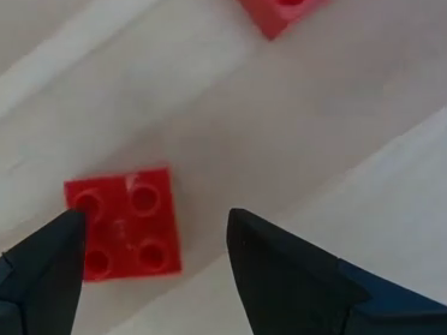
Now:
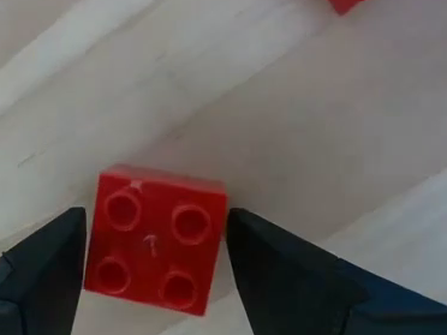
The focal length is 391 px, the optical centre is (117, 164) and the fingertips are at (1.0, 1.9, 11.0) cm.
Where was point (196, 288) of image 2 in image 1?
[165, 250]
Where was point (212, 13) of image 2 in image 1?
[167, 40]
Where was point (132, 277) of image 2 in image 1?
[113, 259]
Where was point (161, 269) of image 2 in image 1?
[133, 244]
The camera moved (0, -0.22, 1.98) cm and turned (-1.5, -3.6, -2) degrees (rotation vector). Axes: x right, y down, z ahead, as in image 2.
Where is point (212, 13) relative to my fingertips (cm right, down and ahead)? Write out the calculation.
Same point in image 1: (167, 40)
Lens distortion: small
Corrected for the turn = (167, 40) rotated by (1.5, 3.6, 2) degrees = (197, 30)
Shift in y = 30 - 13 = 17 px
Pixels from centre = 30 - 164 = -134 px
Depth = (focal length × move down - pixels from centre × move ahead) / shift = (391 × (-0.22) - (-134) × 1.98) / 17 = (-86.02 - (-265.32)) / 17 = 179.3 / 17 = 10.5 cm
Right of the camera = (x - centre x) × depth / focal length = (212 - 117) × 10.5 / 391 = 2.6 cm
Down from the camera = (y - centre y) × depth / focal length = (13 - 164) × 10.5 / 391 = -4.1 cm
Offset = (right, down, depth) - fingertips = (2.6, -4.1, 10.5) - (1.0, 1.9, 11.0) = (1.6, -6.0, -0.5) cm
Would the fingertips close on that exact spot? no
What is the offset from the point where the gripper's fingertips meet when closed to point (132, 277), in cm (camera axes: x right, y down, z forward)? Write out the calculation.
Same point in image 1: (113, 259)
Lens distortion: small
Corrected for the turn = (113, 259) rotated by (1.5, 3.6, 2) degrees = (134, 249)
Shift in y = 249 - 277 = -28 px
Pixels from centre = 249 - 164 = 85 px
Depth = (focal length × move down - pixels from centre × move ahead) / shift = (391 × (-0.22) - 85 × 1.98) / (-28) = (-86.02 - 168.3) / (-28) = -254.32 / (-28) = 9.1 cm
Right of the camera = (x - centre x) × depth / focal length = (132 - 117) × 9.1 / 391 = 0.3 cm
Down from the camera = (y - centre y) × depth / focal length = (277 - 164) × 9.1 / 391 = 2.6 cm
Offset = (right, down, depth) - fingertips = (0.3, 2.6, 9.1) - (1.0, 1.9, 11.0) = (-0.7, 0.7, -1.9) cm
Would the fingertips close on that exact spot? yes
